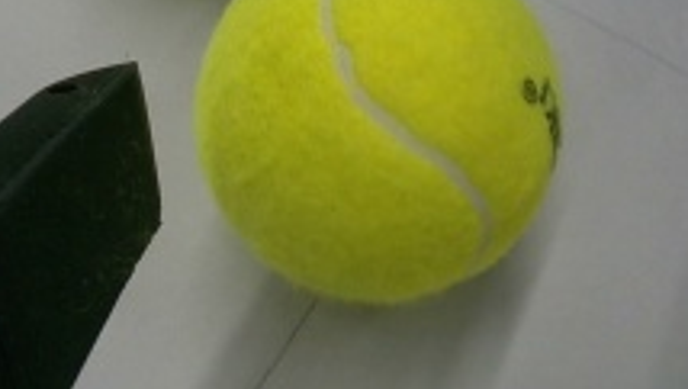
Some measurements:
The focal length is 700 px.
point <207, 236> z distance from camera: 6.1 in
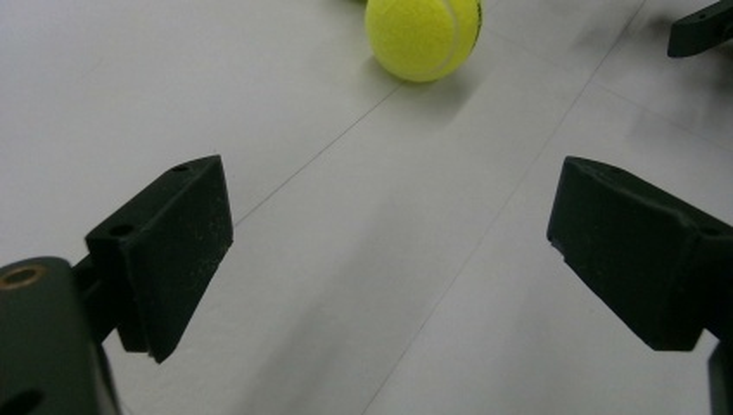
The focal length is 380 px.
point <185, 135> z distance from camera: 7.7 in
